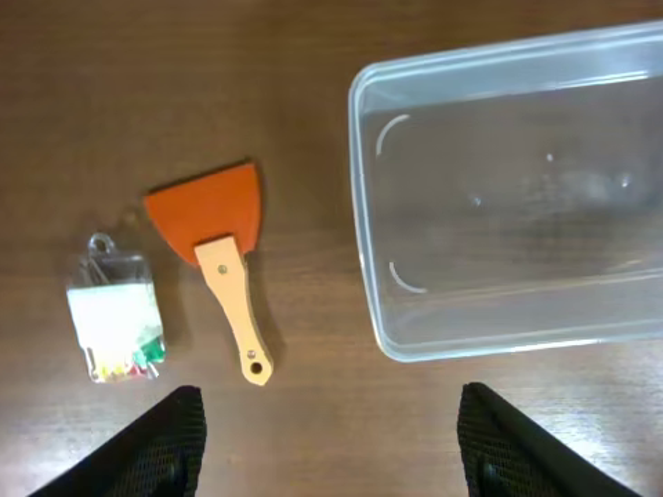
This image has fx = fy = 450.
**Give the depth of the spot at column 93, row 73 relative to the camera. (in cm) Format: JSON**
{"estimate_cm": 37.0}

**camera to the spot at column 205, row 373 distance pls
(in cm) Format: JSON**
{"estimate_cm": 40.1}

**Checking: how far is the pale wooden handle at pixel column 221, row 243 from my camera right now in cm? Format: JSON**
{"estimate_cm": 36.6}

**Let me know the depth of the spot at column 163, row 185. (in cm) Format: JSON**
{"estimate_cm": 37.9}

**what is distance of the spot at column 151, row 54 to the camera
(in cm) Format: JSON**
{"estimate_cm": 36.5}

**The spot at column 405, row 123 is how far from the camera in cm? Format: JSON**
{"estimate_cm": 36.3}

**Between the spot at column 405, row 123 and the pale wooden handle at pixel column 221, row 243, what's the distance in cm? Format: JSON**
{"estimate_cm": 17.8}

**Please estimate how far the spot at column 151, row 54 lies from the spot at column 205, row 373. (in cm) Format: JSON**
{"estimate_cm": 27.4}

